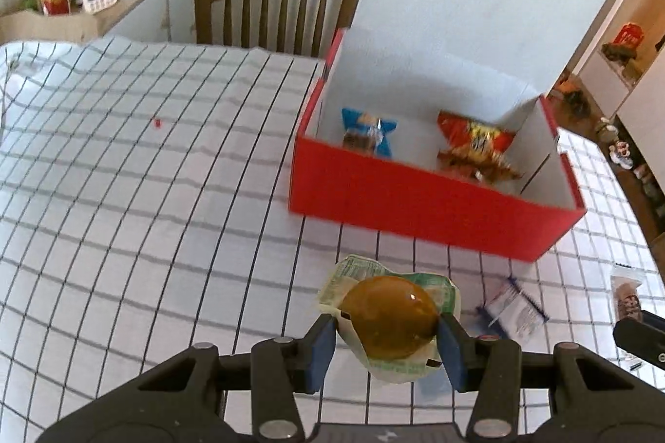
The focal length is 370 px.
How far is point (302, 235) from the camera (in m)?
0.349
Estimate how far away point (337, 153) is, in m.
0.280
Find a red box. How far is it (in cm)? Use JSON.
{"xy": [371, 74], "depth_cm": 43.5}
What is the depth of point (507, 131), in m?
0.490
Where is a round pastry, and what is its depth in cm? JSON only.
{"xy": [393, 315], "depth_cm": 14.2}
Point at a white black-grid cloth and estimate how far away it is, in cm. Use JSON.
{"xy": [150, 236], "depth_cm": 30.0}
